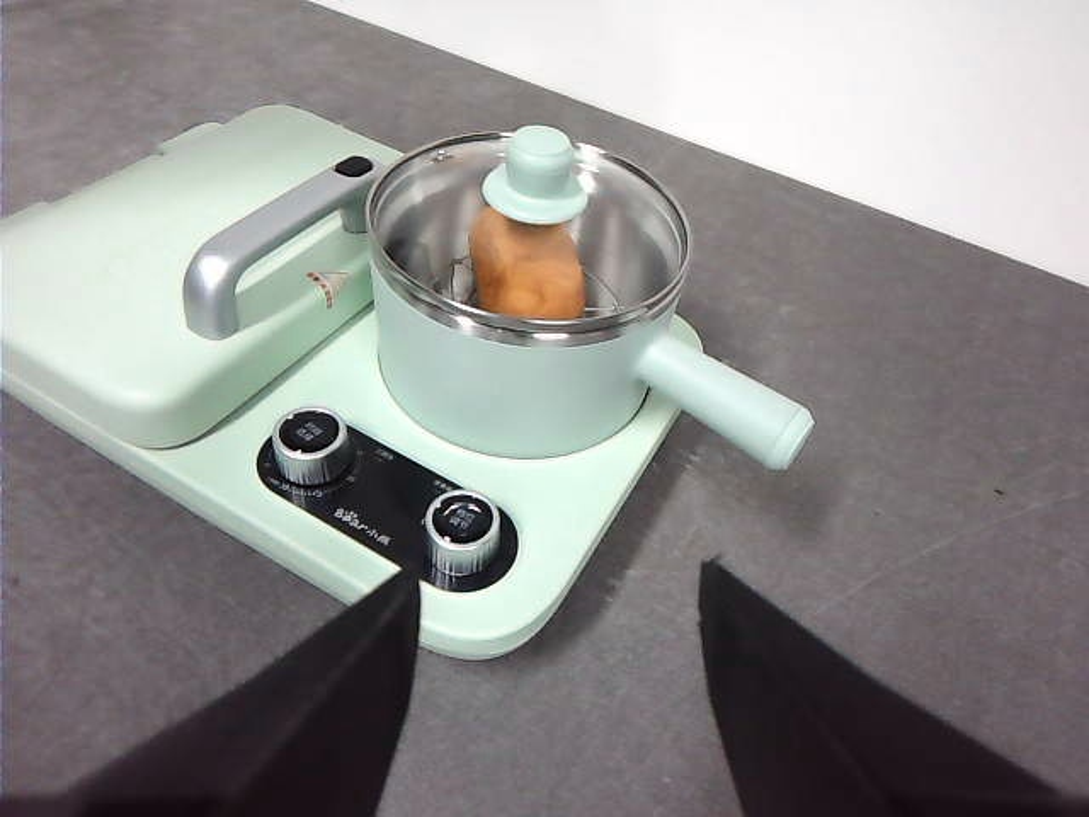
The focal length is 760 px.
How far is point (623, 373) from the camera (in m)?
0.37
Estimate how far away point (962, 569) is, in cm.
44.3
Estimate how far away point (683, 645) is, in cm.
38.9
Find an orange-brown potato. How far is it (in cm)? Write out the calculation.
Pixel: (528, 268)
Edges: (473, 263), (579, 263)
Size in pixels = 579 - 473 = 106 px
Actual size: about 5.5 cm
Depth = focal length * actual size / size in pixels = 760 * 5.5 / 106 = 39.4 cm
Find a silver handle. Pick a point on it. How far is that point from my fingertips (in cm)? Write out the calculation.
Where the fingertips would meet: pixel (564, 590), depth: about 12.3 cm
Silver handle: pixel (228, 254), depth: about 35.7 cm
Ahead = object depth - fingertip depth = 35.7 - 12.3 = 23.4 cm
Right of the fingertips: about -15.3 cm
Down from the fingertips: about -10.0 cm
Straight-line distance = sqrt(ahead^2 + right^2 + down^2) = sqrt(23.4^2 + (-15.3)^2 + (-10.0)^2) = 29.7 cm
